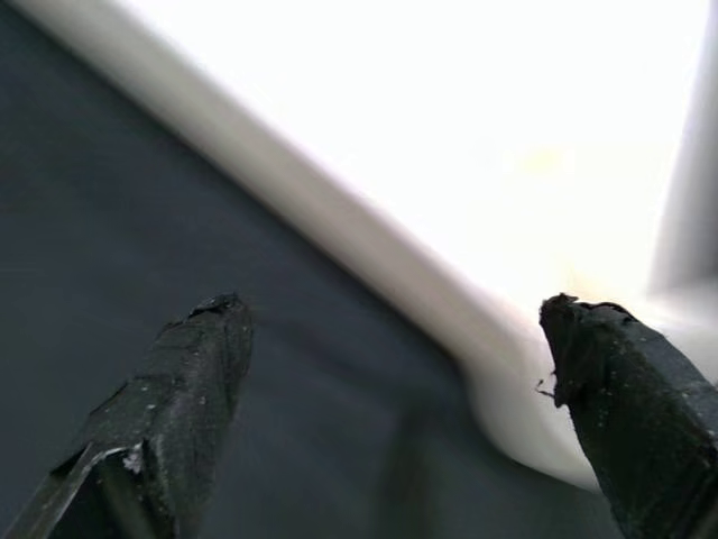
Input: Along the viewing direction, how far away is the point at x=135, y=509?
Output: 0.060 m
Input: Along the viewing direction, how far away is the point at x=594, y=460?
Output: 0.082 m
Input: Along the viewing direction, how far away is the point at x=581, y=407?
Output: 0.086 m
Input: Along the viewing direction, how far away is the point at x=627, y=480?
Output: 0.072 m
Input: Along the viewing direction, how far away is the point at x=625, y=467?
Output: 0.073 m
